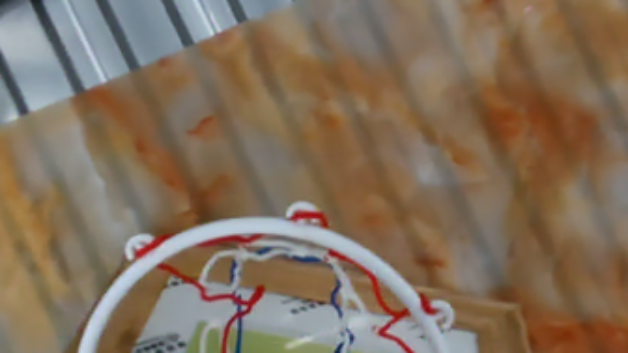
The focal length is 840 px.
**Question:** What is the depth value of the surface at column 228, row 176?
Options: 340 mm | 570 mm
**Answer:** 570 mm

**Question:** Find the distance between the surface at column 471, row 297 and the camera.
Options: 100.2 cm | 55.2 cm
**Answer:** 55.2 cm

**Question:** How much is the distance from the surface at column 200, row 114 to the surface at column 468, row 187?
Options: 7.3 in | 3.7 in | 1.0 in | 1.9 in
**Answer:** 7.3 in

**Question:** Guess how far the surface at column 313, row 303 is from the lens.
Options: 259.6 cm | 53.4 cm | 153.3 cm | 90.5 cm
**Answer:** 53.4 cm

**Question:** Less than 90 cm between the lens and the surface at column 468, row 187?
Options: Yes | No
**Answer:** Yes

